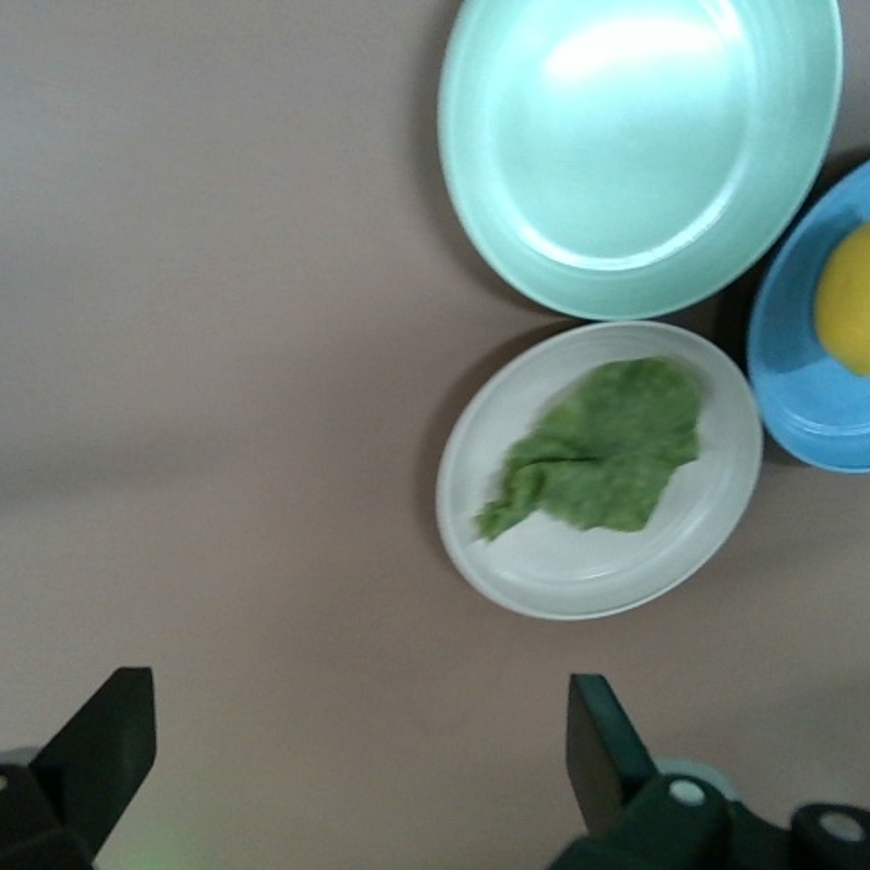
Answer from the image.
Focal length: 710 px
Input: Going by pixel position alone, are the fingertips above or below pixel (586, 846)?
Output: In the image, the fingertips are above pixel (586, 846).
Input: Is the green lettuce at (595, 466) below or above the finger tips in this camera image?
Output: In the camera image, the green lettuce at (595, 466) is above the finger tips.
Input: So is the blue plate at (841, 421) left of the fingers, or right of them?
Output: Hmm, right.
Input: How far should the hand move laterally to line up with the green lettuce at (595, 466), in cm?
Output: 12.2 cm right, approximately.
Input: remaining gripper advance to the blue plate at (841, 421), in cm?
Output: Close to 28.5 cm.
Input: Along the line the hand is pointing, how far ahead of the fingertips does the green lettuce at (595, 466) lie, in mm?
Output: Around 255 mm to go.
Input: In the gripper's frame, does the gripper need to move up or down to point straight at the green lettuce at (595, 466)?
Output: It's up.
